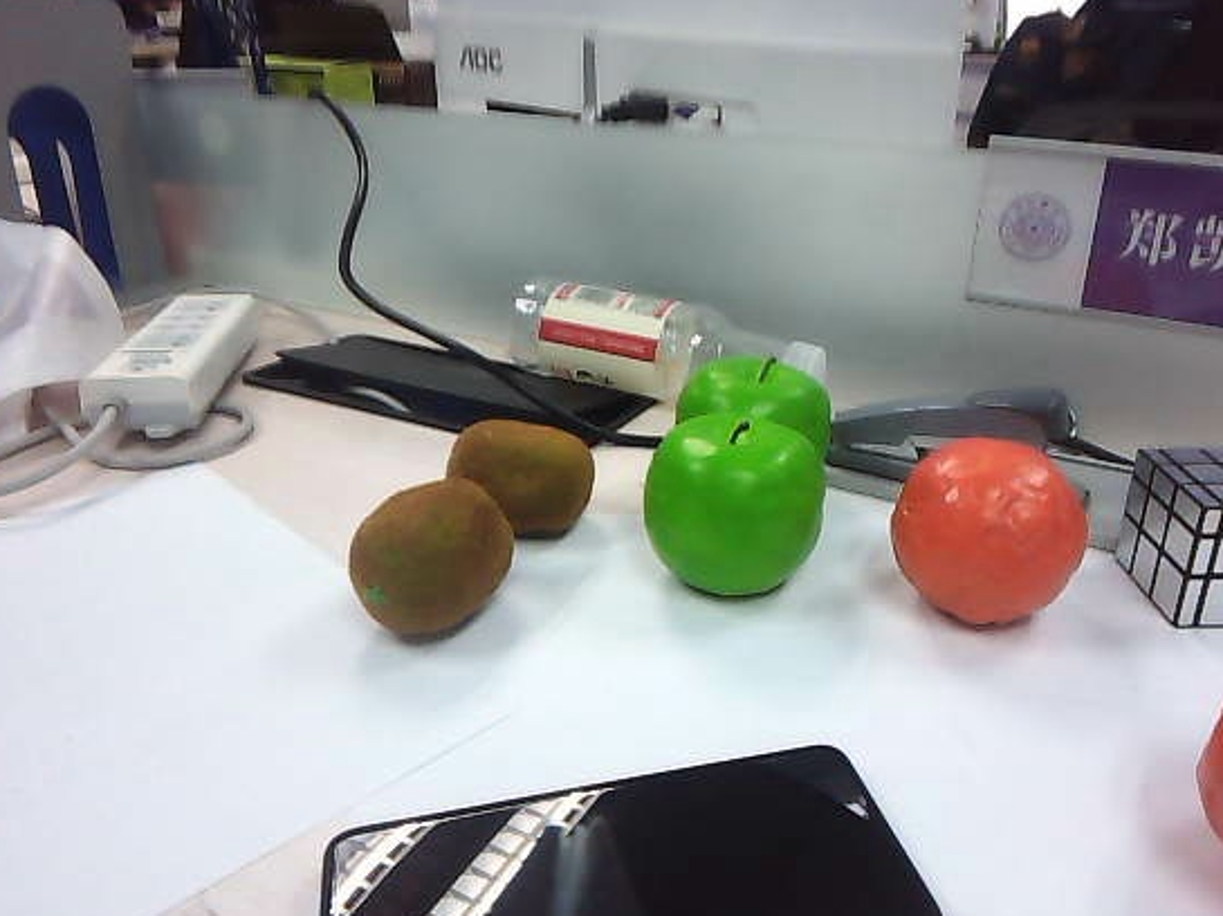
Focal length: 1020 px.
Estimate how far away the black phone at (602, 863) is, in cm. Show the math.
True size ≈ 17.3 cm
Edge pixels: (324, 863), (912, 863)
Size in pixels = 912 − 324 = 588 px
Distance = focal length × true size / size in pixels = 1020 × 17.3 / 588 = 30.0 cm
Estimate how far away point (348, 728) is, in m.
0.371
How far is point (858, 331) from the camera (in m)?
0.626
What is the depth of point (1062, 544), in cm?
40.0
